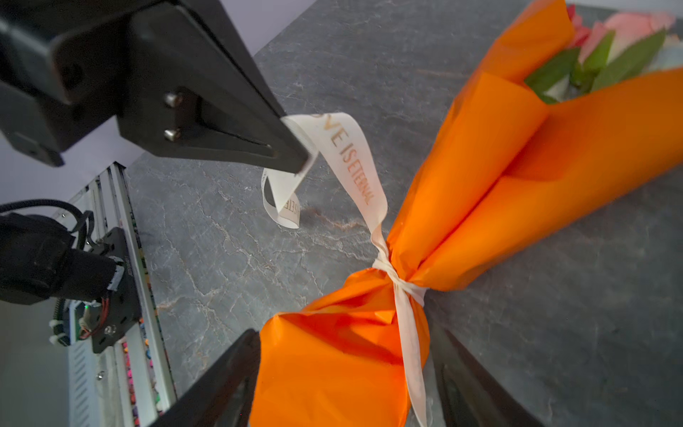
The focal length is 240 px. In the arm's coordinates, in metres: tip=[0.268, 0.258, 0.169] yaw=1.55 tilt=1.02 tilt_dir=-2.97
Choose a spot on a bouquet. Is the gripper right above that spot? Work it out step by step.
Bouquet: at (347, 352)
Spot straight below the gripper: (390, 347)
Offset right in the image: about -0.030 m
Offset up in the image: about -0.003 m
Image right, in the arm's axes = (cos(yaw), sin(yaw)) = (cos(1.55), sin(1.55)) = (0.021, 1.000)
Image up, in the arm's axes = (-sin(yaw), cos(yaw)) = (-1.000, 0.021)
Move = offset right * image right + offset up * image up = -0.030 * (0.021, 1.000) + (-0.003) * (-1.000, 0.021) = (0.002, -0.030) m
New position = tip + move = (0.268, 0.258) + (0.002, -0.030) = (0.270, 0.228) m
Distance to move = sqrt(0.002^2 + (-0.030)^2) = 0.030 m
Lined up (within 0.02 m)? 0.030 >= 0.02, so no
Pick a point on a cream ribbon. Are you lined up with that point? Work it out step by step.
Cream ribbon: at (331, 134)
Spot straight below the gripper: (390, 347)
Offset right in the image: about 0.001 m
Offset up in the image: about 0.085 m
Image right, in the arm's axes = (cos(yaw), sin(yaw)) = (cos(1.55), sin(1.55)) = (0.021, 1.000)
Image up, in the arm's axes = (-sin(yaw), cos(yaw)) = (-1.000, 0.021)
Move = offset right * image right + offset up * image up = 0.001 * (0.021, 1.000) + 0.085 * (-1.000, 0.021) = (-0.085, 0.003) m
New position = tip + move = (0.268, 0.258) + (-0.085, 0.003) = (0.183, 0.261) m
Distance to move = sqrt((-0.085)^2 + 0.003^2) = 0.085 m
Lined up (within 0.02 m)? 0.085 >= 0.02, so no
